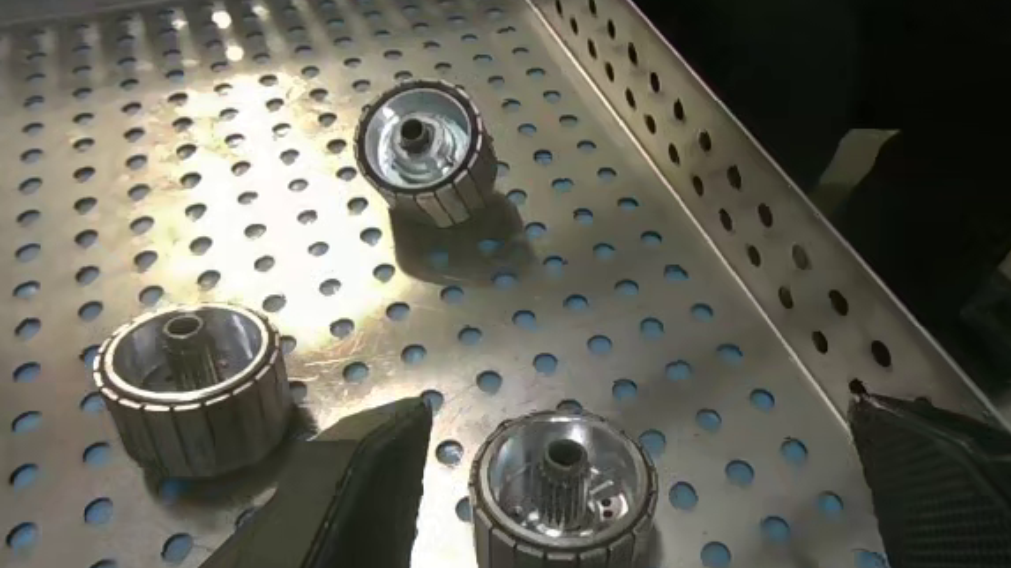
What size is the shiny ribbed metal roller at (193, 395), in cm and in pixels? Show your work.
Actual size ≈ 3.8 cm
Edge pixels: (175, 308), (211, 475)
Size in the image = √((211 − 175)² + (475 − 308)²) = 171 px
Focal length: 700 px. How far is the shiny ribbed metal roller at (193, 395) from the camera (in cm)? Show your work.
Distance from the camera = focal length × actual size / size in the image = 700 × 3.8 / 171 = 15.6 cm
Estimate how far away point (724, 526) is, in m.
0.155
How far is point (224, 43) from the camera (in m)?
0.266
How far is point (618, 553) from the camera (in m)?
0.133
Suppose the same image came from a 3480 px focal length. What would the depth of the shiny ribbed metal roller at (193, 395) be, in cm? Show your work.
Distance from the camera = focal length × actual size / size in the image = 3480 × 3.8 / 171 = 77.3 cm
